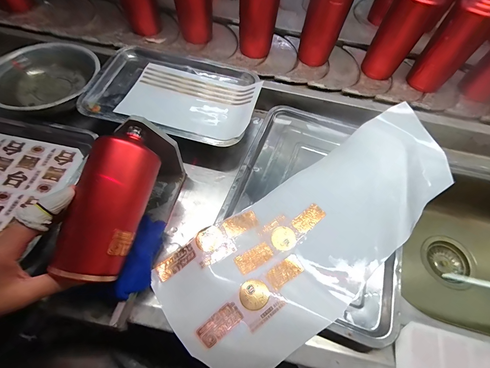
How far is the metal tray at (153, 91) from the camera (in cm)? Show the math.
Endpoints: (95, 77), (252, 114)
Real size: about 32.0 cm
Size in the image = sqrt((252 - 95)^2 + (114 - 77)^2) = 161 px
Focal length: about 240 px
Depth = focal length * real size / size in the image = 240 * 32.0 / 161 = 47.7 cm
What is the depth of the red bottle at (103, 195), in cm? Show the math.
Endpoints: (137, 127), (80, 280)
Real size: about 20.4 cm
Size in the image = sqrt((137 - 80)^2 + (280 - 127)^2) = 163 px
Depth = focal length * real size / size in the image = 240 * 20.4 / 163 = 30.0 cm
